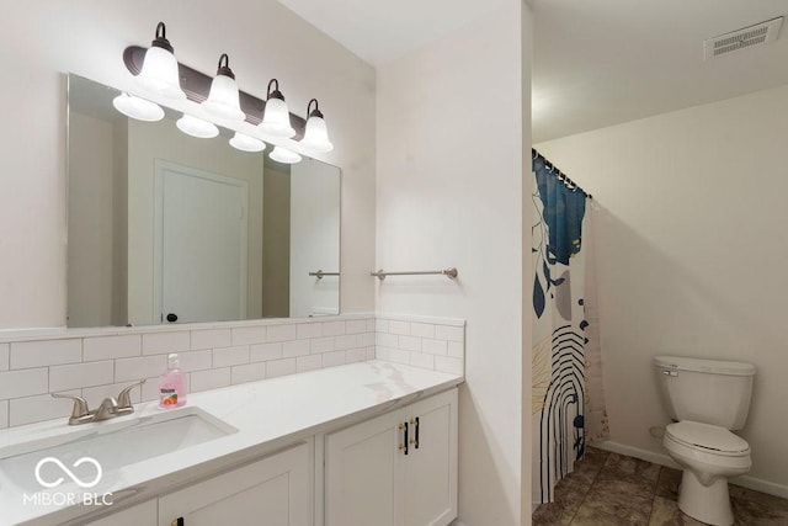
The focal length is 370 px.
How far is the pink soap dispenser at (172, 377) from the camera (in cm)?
122.4
